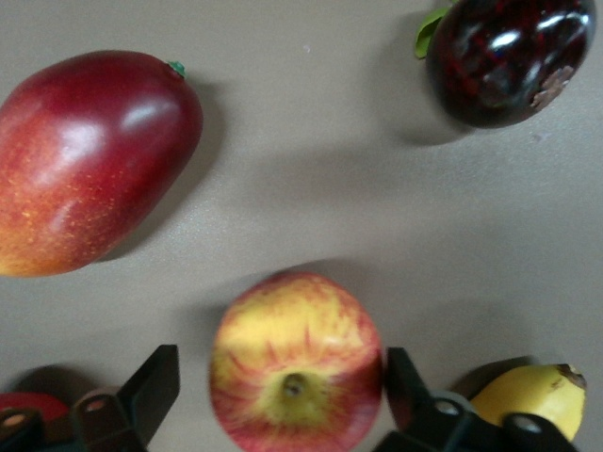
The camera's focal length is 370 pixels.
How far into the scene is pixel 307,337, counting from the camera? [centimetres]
13.1 cm

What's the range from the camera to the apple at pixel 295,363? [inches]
5.2 in

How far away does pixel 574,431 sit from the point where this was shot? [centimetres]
17.1 cm

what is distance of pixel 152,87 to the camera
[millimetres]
139 mm

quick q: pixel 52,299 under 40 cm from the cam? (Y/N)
Y

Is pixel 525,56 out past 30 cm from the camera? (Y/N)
N

